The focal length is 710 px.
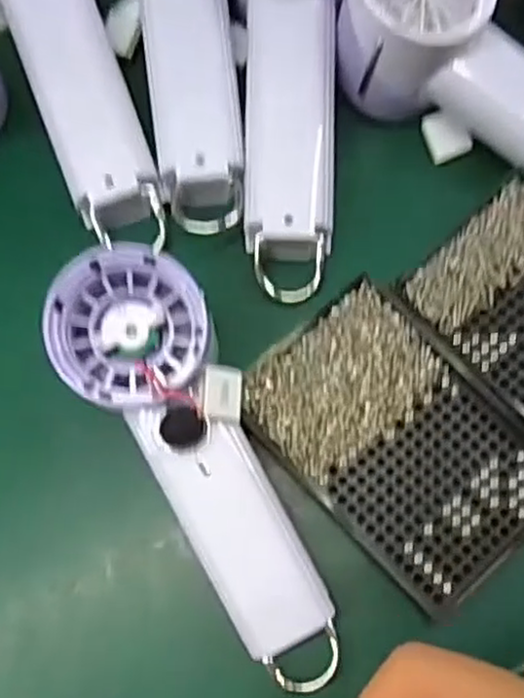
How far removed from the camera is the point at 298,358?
1.058 feet

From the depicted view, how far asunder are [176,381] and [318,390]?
67mm

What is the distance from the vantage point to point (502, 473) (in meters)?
0.308

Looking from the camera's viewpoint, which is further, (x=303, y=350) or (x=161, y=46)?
(x=161, y=46)

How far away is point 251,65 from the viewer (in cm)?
35.5

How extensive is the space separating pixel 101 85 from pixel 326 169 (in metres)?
0.112

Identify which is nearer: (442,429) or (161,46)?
(442,429)

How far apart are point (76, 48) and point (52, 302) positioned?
0.448ft

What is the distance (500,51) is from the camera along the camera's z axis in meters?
0.335

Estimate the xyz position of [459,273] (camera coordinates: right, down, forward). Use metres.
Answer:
(0.092, -0.035, 0.332)

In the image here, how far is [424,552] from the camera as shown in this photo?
302 mm

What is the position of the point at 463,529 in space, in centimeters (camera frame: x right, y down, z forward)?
(9.0, 8.0, 30.3)

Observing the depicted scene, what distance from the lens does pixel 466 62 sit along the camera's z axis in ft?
1.115

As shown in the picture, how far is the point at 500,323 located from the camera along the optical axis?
1.073ft

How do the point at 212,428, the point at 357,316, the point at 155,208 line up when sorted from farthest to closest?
the point at 155,208, the point at 357,316, the point at 212,428

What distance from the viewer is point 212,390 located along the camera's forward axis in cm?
29.2

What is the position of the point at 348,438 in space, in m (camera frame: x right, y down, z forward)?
(0.039, 0.041, 0.316)

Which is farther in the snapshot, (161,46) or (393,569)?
(161,46)

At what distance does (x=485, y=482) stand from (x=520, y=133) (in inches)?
6.30

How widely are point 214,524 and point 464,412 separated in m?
0.124

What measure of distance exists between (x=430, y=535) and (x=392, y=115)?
0.209 meters

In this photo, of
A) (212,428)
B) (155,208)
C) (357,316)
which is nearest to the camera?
(212,428)

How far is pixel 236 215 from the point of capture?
34.9cm
